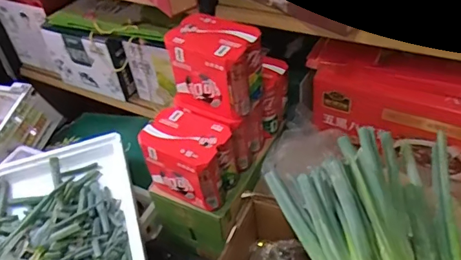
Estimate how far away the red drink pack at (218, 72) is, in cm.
95.5
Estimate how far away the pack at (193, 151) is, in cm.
97.7
